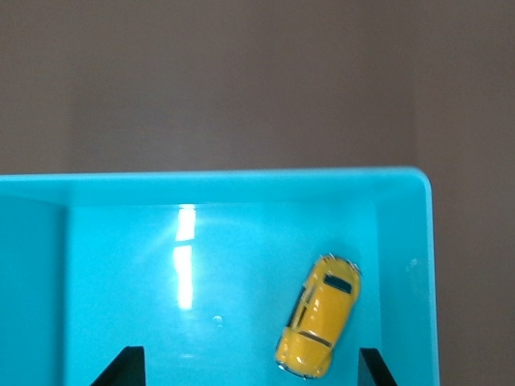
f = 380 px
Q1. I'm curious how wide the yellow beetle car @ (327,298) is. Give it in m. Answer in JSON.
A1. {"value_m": 0.043}

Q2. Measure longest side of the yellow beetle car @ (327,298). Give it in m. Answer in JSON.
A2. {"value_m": 0.104}

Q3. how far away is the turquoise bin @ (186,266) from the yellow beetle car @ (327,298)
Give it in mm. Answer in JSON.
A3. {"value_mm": 130}

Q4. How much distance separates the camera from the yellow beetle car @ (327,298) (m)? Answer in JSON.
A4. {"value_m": 0.303}

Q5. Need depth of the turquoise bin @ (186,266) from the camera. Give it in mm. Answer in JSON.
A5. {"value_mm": 340}

